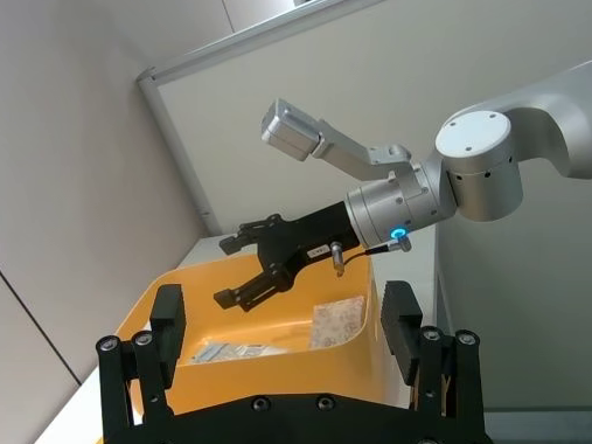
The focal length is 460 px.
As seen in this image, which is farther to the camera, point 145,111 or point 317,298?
point 145,111

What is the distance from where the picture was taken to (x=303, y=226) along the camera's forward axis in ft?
1.45

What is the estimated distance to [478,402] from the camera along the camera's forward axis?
141mm

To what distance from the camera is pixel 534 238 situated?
2.707ft

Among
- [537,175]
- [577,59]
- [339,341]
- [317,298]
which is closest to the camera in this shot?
[339,341]

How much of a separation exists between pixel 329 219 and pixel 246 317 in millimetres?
238

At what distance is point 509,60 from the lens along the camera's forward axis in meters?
0.70

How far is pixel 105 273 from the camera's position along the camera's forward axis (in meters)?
0.69

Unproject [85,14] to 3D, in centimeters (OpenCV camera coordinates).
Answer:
(-33.8, -33.3, 72.8)

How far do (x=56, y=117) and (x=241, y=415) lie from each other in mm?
645

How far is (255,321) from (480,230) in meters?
0.46

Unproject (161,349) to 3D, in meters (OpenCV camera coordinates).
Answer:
(-0.046, 0.044, 0.153)

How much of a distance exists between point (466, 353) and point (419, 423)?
39 millimetres

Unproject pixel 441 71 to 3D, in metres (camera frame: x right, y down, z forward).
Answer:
(0.222, -0.228, 0.724)

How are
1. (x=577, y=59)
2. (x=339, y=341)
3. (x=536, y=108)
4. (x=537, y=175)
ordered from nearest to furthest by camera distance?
(x=536, y=108) < (x=339, y=341) < (x=577, y=59) < (x=537, y=175)

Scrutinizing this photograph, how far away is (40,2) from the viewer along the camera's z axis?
64.3cm

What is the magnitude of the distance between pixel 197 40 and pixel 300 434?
1.09 meters

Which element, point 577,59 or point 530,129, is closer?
point 530,129

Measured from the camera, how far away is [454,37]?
0.70 m

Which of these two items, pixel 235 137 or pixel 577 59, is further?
pixel 235 137

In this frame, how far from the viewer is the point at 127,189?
76.5 centimetres

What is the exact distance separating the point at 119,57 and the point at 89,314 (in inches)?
17.57

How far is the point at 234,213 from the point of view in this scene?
928 mm
